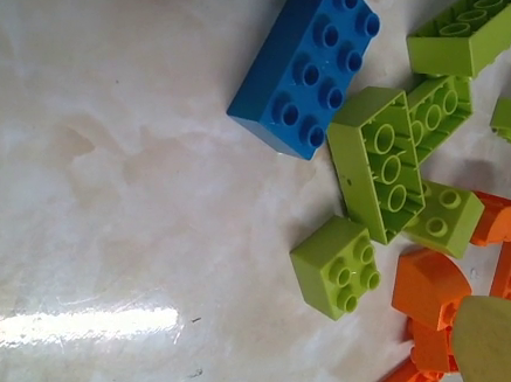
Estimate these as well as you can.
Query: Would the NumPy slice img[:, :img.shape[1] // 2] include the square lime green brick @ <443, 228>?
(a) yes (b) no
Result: b
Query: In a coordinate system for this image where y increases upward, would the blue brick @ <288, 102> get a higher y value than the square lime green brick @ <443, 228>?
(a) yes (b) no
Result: a
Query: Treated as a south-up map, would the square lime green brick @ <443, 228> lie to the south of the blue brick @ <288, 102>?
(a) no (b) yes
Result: a
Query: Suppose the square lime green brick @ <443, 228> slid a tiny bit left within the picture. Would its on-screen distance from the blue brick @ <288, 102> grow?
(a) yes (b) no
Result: b
